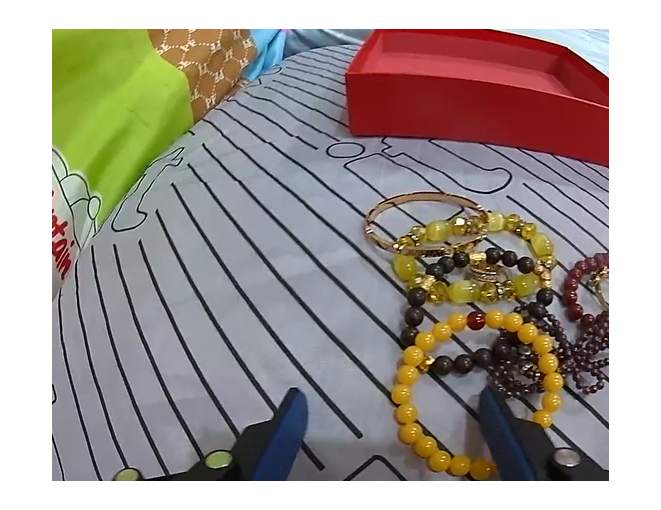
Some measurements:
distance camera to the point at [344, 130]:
245 mm
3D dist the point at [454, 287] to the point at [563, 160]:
155 mm
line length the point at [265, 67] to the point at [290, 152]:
282 mm
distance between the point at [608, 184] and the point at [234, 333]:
257 mm
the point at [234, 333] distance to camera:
144 mm
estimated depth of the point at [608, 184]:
180 mm
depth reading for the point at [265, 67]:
423 mm
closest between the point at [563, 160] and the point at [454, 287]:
the point at [454, 287]
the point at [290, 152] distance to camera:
230 mm
